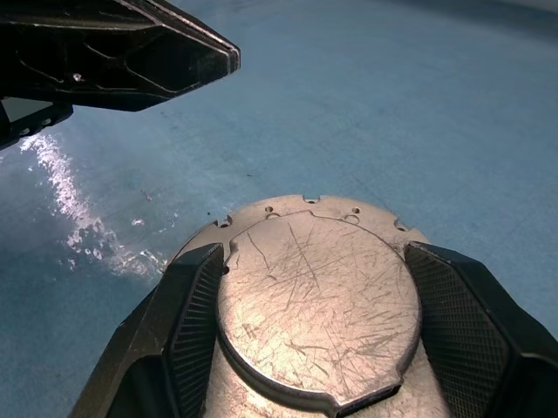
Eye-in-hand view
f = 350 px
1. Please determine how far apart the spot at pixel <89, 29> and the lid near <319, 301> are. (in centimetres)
Estimated: 8 cm.
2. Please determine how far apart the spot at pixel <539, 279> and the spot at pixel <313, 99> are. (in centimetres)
Estimated: 20 cm.
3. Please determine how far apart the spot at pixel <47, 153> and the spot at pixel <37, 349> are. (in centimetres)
Estimated: 16 cm.
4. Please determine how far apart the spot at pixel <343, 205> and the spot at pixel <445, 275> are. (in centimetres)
Estimated: 5 cm.
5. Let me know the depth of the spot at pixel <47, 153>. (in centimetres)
24 cm or so.
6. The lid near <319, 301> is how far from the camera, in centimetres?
Maybe 9 cm.
